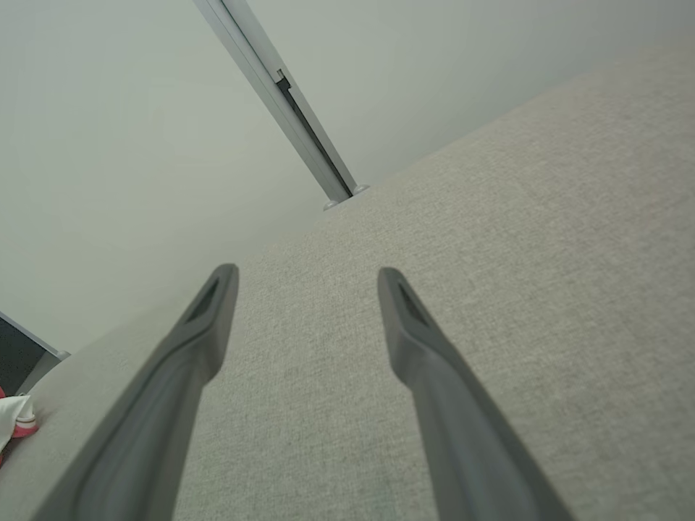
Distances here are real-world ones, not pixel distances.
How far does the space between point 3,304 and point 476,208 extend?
3.977 feet

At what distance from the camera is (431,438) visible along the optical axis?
0.071 metres

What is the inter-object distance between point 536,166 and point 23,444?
2.013ft

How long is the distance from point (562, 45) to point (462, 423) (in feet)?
2.283

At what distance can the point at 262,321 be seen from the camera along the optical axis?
0.988 feet

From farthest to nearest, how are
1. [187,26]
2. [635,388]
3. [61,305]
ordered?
[61,305]
[187,26]
[635,388]

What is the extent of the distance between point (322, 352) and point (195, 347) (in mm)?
172

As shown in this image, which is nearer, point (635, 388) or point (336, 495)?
point (635, 388)

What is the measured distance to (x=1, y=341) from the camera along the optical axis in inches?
66.07

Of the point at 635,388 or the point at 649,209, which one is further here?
the point at 649,209

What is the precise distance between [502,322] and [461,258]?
0.058 metres

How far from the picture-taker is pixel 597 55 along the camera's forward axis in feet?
1.893

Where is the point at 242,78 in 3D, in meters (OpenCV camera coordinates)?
(-0.177, -0.308, 0.578)

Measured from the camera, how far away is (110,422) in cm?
5.7

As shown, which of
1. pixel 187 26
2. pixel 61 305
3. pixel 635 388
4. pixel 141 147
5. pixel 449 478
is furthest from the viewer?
pixel 61 305

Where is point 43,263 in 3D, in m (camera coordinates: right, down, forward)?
(-0.747, 0.007, 0.789)

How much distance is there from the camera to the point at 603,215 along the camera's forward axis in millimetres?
215

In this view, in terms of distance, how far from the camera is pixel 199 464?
22.3 cm

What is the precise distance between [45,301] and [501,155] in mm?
1106

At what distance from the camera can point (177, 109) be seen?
600mm

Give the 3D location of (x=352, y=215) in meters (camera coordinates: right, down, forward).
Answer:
(0.004, -0.048, 0.376)

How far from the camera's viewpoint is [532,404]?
0.162m

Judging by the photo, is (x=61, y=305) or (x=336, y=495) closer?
(x=336, y=495)
